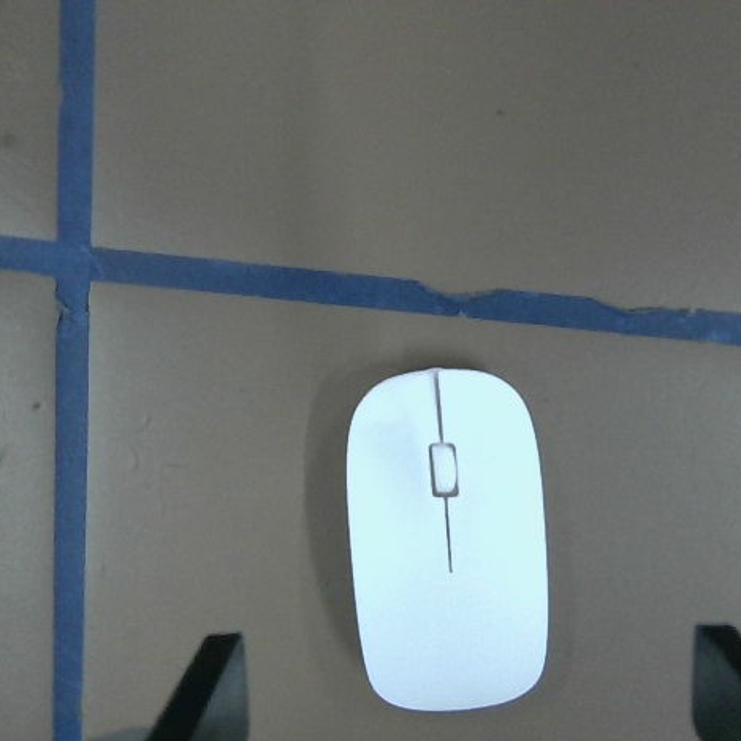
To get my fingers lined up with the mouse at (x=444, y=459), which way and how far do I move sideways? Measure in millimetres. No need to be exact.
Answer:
left by 2 mm
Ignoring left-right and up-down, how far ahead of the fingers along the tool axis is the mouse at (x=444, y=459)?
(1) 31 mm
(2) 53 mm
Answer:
(2) 53 mm
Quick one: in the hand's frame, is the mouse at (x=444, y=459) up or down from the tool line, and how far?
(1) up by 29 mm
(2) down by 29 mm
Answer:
(1) up by 29 mm
